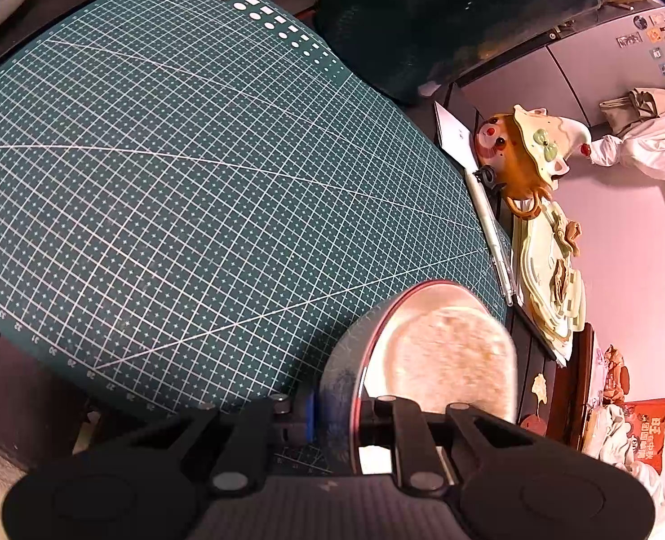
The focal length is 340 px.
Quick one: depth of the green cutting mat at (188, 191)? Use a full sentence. The estimated depth of the green cutting mat at (188, 191) from the camera is 17.1cm.
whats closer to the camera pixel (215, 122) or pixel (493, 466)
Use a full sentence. Between pixel (493, 466) and pixel (215, 122), the nearer to the camera turns out to be pixel (493, 466).
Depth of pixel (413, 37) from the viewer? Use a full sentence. Seen from the camera, pixel (413, 37) lies at a depth of 24.1cm.
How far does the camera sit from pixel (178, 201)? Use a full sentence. From the viewpoint of this photo, pixel (178, 201) is 16.6cm away.
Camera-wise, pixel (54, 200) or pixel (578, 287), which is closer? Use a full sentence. Of pixel (578, 287) and pixel (54, 200), the one nearer the lens is pixel (54, 200).
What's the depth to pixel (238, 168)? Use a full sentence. The depth of pixel (238, 168) is 19.3cm.
